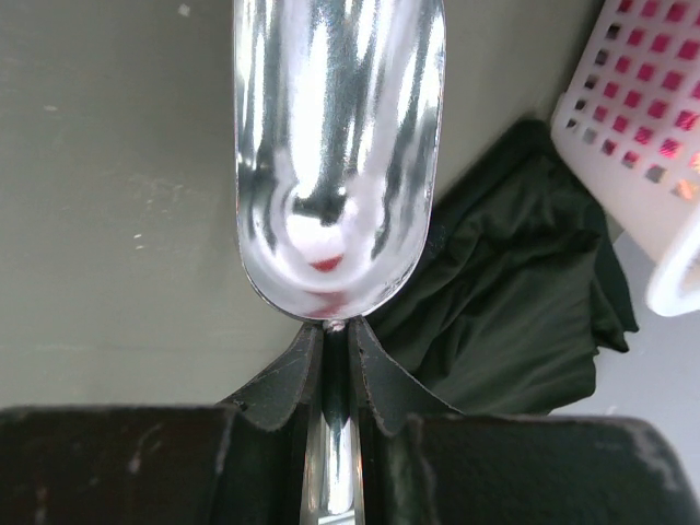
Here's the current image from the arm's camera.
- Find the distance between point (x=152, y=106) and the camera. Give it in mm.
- 146 millimetres
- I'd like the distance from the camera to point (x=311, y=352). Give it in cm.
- 10.5 centimetres
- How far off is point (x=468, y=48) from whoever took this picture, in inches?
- 7.3 inches
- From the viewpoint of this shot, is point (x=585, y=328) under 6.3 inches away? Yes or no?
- no
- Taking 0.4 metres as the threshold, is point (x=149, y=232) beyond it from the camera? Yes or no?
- no
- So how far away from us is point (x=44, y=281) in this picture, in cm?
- 16.4 centimetres
